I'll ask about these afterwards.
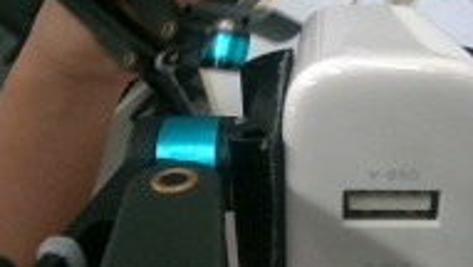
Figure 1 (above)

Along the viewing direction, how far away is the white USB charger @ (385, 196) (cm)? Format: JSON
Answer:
{"answer_cm": 8.4}
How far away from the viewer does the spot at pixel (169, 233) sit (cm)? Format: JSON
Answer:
{"answer_cm": 6.7}
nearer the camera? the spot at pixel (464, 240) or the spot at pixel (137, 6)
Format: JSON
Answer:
{"answer": "spot at pixel (464, 240)"}
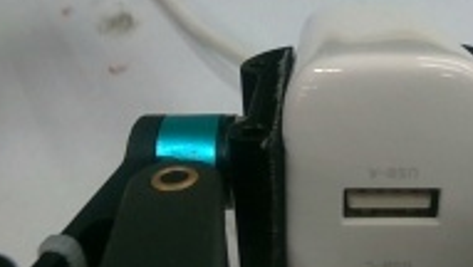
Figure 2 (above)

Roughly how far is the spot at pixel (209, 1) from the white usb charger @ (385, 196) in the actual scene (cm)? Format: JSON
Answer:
{"answer_cm": 32.5}
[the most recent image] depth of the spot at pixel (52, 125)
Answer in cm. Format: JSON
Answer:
{"answer_cm": 32.8}
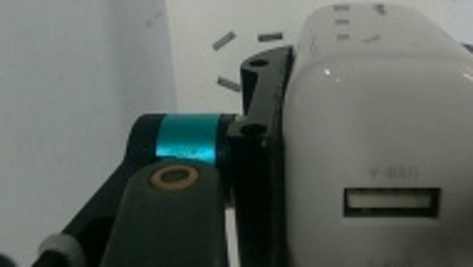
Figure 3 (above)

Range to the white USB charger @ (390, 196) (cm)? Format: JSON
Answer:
{"answer_cm": 8.4}
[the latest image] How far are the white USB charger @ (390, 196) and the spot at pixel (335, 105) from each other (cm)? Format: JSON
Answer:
{"answer_cm": 1.8}
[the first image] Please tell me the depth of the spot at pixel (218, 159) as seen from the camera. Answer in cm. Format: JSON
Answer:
{"answer_cm": 9.2}
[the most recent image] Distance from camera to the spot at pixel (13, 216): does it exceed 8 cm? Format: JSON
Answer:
{"answer": true}
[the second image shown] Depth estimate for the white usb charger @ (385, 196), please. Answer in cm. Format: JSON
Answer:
{"answer_cm": 8.3}
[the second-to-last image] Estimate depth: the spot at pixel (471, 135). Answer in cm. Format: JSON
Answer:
{"answer_cm": 7.7}
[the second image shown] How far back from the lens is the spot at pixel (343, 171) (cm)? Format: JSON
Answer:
{"answer_cm": 8.3}
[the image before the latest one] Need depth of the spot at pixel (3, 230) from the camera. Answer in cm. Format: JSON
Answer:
{"answer_cm": 27.8}
